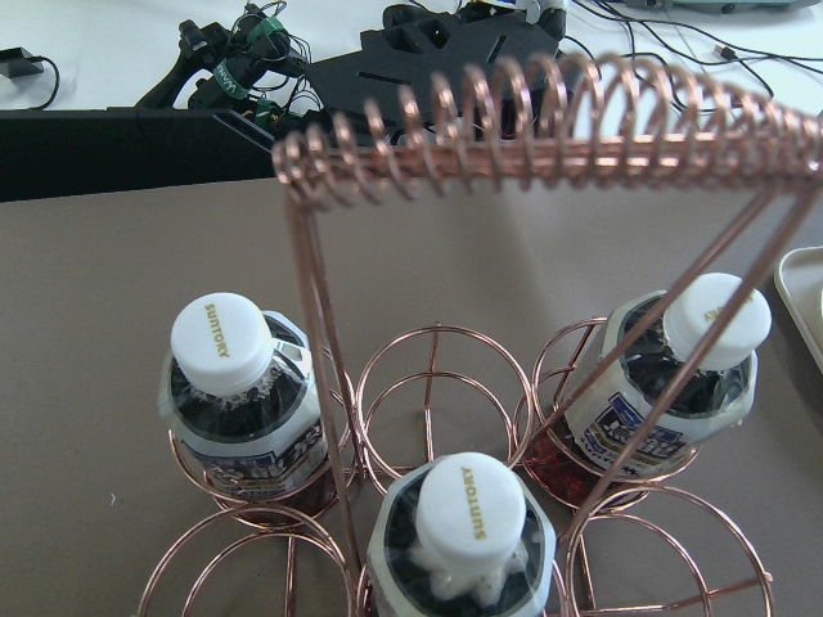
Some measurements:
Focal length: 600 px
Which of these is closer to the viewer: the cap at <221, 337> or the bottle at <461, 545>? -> bottle
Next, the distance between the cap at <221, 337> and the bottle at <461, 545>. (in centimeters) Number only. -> 9.6
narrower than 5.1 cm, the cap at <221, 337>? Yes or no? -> Yes.
